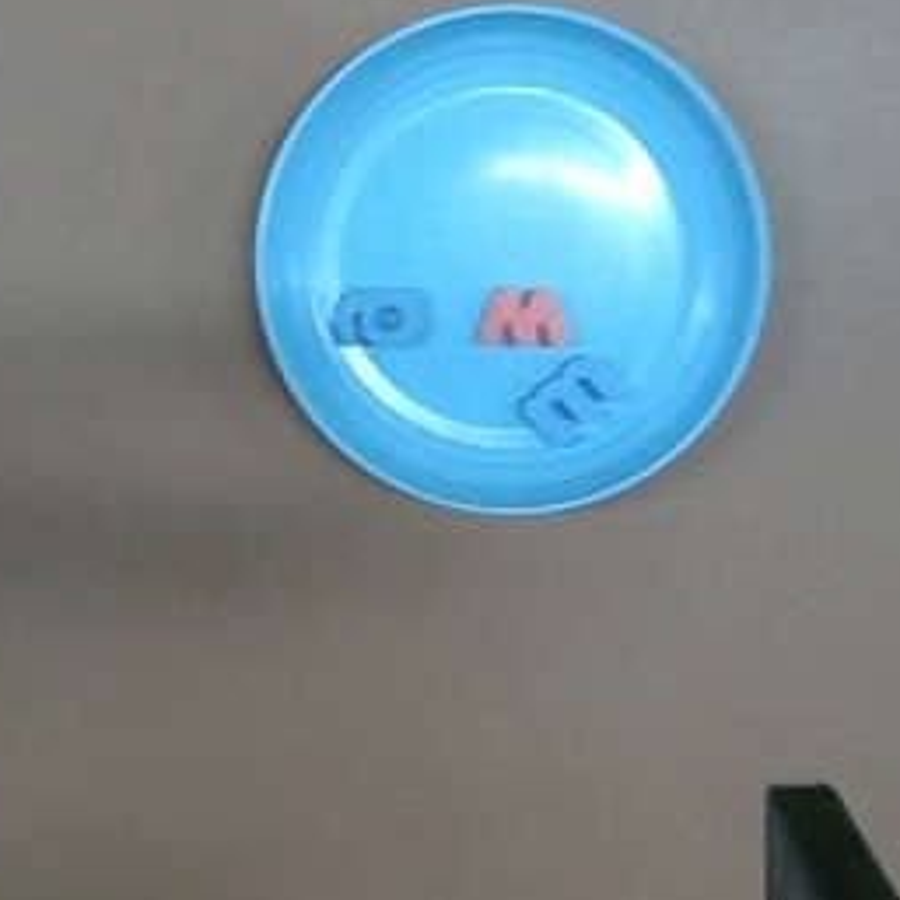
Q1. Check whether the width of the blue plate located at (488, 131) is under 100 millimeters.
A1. no

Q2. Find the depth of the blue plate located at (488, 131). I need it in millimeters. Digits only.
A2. 541

